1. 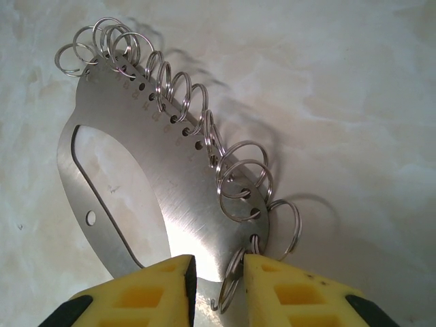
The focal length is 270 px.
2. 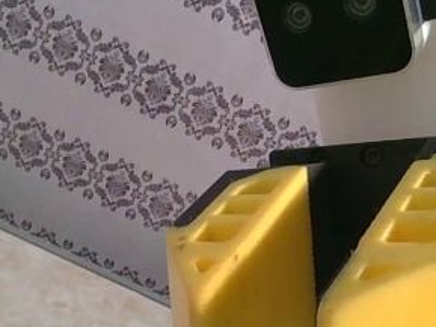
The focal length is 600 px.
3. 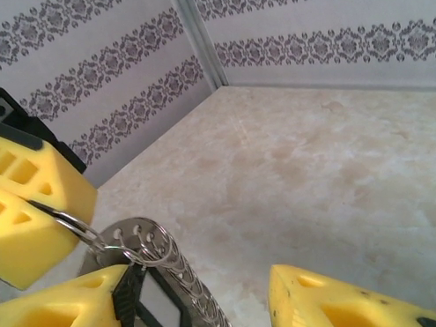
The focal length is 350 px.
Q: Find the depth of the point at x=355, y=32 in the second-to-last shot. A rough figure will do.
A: 17 centimeters.
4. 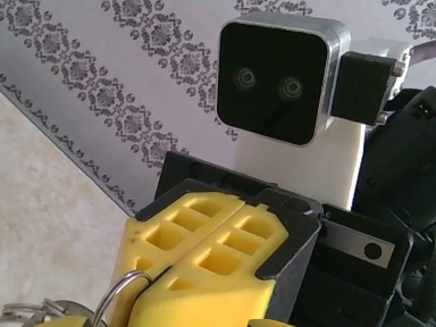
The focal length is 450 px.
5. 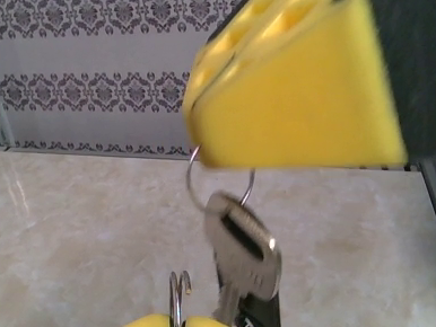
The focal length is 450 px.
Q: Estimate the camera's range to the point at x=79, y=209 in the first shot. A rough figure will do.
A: 15 centimeters.
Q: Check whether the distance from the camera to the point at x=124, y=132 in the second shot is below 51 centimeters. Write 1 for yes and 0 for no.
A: 0
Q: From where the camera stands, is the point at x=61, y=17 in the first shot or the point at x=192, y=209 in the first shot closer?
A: The point at x=192, y=209 in the first shot.
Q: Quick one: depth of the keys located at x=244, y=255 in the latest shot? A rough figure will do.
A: 10 centimeters.
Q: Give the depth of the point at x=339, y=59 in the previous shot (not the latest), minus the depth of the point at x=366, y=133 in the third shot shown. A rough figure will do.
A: -39 centimeters.
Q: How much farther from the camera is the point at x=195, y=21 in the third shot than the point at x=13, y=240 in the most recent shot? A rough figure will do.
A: 35 centimeters.
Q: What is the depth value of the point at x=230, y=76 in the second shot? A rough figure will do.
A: 68 centimeters.
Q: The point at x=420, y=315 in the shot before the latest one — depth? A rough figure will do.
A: 26 centimeters.
